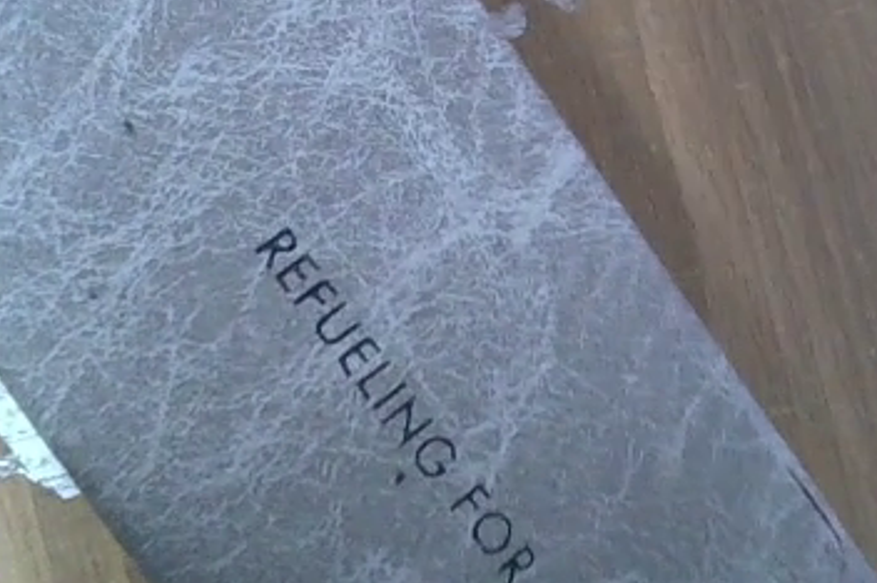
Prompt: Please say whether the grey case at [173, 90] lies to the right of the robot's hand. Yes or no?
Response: no

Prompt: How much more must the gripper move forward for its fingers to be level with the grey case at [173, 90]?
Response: 1.0 in forward.

